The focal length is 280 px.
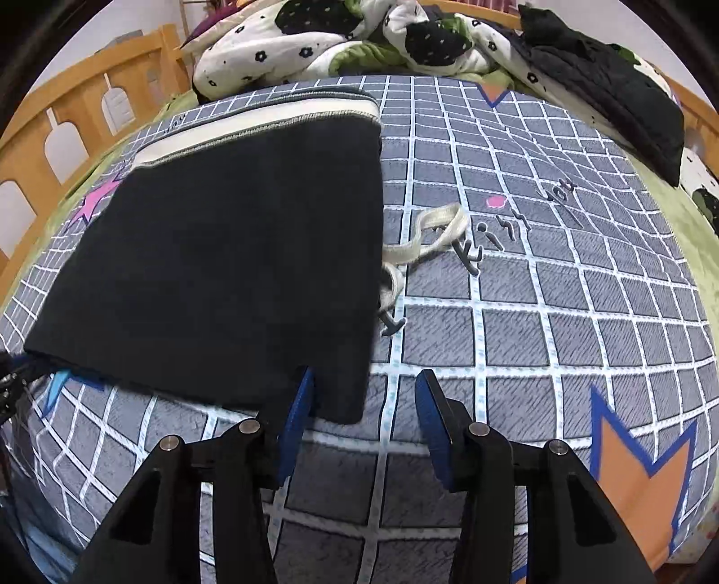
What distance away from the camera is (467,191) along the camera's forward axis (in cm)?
19.8

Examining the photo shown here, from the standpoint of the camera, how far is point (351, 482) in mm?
96

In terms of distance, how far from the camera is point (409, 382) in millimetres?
120

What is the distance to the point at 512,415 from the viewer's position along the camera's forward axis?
0.350 feet

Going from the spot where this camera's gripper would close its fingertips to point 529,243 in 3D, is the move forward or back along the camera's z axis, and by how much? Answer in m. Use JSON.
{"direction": "forward", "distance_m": 0.036}

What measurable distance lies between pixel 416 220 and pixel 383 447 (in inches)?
5.51

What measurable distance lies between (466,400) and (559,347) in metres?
0.065

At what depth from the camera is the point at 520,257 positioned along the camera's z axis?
15.8 cm

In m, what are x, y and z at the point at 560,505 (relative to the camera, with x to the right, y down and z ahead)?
(0.049, 0.050, 0.042)

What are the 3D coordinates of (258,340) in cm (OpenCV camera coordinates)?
(-4.7, 1.6, 11.7)

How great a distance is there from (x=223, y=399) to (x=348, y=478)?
68 mm

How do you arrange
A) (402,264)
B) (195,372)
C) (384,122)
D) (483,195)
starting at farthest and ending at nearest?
1. (384,122)
2. (483,195)
3. (402,264)
4. (195,372)

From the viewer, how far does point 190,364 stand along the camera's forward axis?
11.5 cm

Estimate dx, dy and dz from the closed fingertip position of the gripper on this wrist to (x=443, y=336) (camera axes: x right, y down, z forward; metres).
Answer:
(0.038, -0.021, 0.003)

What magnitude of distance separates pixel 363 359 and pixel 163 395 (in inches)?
4.44

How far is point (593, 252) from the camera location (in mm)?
158

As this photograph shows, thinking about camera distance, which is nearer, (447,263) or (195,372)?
(195,372)

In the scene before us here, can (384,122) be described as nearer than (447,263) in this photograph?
No

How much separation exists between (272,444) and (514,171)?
283mm

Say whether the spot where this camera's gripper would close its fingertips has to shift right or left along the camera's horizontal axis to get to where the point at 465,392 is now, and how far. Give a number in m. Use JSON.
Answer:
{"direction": "right", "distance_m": 0.045}

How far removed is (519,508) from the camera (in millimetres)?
83

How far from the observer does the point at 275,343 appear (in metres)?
0.117

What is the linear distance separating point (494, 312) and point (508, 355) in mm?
25

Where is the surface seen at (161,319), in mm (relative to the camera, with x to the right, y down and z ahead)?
(-104, 7, 115)

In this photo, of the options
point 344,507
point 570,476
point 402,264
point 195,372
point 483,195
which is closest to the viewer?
point 570,476

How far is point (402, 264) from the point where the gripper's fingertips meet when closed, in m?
0.070

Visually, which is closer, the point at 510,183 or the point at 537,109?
the point at 510,183
